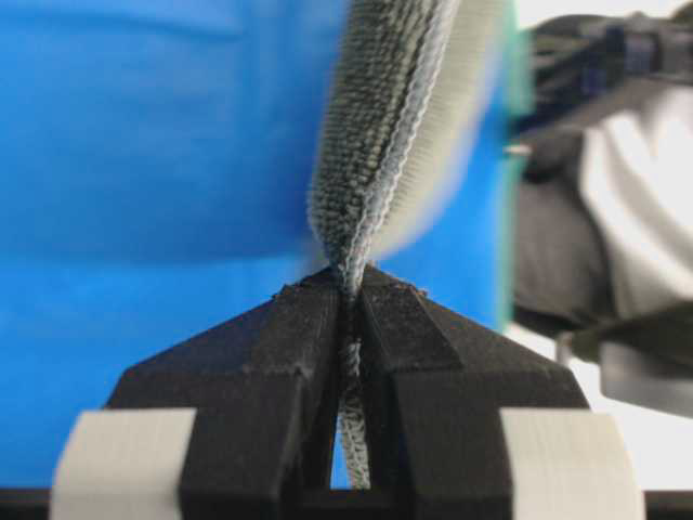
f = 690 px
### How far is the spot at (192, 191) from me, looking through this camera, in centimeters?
approx. 50.2 cm

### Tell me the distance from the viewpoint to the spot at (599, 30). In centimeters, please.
approx. 63.9 cm

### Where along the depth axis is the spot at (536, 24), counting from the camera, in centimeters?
approx. 65.4 cm

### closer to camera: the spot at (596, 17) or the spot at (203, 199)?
the spot at (203, 199)

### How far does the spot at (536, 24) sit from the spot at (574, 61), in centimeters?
approx. 5.1 cm

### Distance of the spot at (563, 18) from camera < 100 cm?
yes

